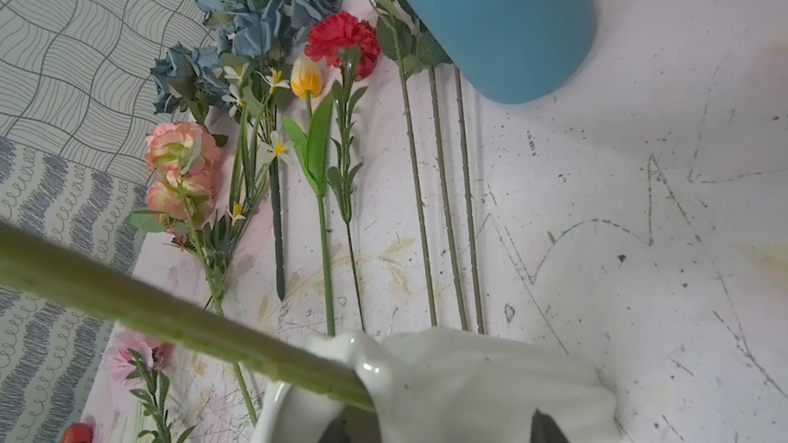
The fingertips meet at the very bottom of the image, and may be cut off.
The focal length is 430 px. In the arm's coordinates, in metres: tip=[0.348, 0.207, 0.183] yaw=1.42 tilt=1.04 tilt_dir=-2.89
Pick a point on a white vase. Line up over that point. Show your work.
White vase: at (491, 417)
Going straight down, the gripper lands at: (438, 440)
Offset right in the image: about -0.006 m, ignoring height (the point only appears right of the landing spot because of the viewpoint)
Offset up in the image: about 0.004 m
Image right, in the arm's axes = (cos(yaw), sin(yaw)) = (cos(1.42), sin(1.42)) = (0.150, 0.989)
Image up, in the arm's axes = (-sin(yaw), cos(yaw)) = (-0.989, 0.150)
Move = offset right * image right + offset up * image up = -0.006 * (0.150, 0.989) + 0.004 * (-0.989, 0.150) = (-0.005, -0.005) m
Target = tip + move = (0.348, 0.207) + (-0.005, -0.005) = (0.343, 0.202) m
Distance to move = sqrt((-0.005)^2 + (-0.005)^2) = 0.007 m
Already lined up (within 0.02 m)? 0.007 < 0.02, so yes
